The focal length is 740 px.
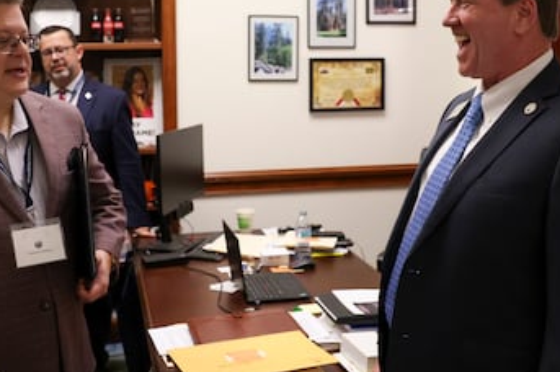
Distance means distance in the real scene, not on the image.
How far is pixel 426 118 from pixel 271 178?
1.07 m

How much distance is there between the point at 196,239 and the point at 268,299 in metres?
1.05

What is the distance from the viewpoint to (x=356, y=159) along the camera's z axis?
4589 mm

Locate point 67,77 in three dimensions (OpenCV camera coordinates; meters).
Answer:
(-1.04, -0.53, 3.55)

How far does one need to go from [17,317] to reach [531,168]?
3.79 ft

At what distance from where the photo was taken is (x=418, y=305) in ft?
5.16

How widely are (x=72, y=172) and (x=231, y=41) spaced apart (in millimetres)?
2540

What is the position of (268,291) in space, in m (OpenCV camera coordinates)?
(-0.04, 0.36, 2.55)

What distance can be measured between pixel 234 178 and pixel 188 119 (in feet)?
1.43

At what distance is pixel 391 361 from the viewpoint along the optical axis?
1628 mm

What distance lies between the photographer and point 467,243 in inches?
58.1

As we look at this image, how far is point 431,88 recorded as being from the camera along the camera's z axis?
465 cm

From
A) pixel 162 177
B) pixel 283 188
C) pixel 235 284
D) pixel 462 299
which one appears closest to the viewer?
pixel 462 299

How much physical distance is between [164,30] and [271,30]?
0.64 metres

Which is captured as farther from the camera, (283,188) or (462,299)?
(283,188)

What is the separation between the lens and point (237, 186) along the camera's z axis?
4366mm

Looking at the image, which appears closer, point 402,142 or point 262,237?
point 262,237

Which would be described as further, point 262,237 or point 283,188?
point 283,188

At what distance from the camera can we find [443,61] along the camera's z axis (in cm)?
464

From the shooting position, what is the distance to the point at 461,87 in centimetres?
459

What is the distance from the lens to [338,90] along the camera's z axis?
4.48m

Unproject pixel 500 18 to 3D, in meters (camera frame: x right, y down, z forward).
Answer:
(0.47, -0.36, 1.60)

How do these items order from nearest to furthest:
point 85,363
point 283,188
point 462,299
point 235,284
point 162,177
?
point 462,299 < point 85,363 < point 235,284 < point 162,177 < point 283,188
